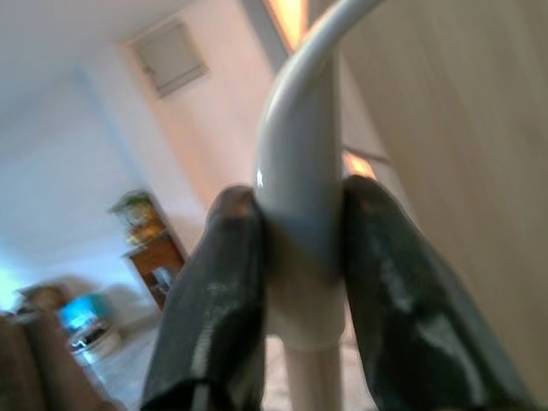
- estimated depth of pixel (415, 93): 813 mm
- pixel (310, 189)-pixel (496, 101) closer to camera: Pixel (310, 189)
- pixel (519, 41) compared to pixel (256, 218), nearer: Pixel (256, 218)
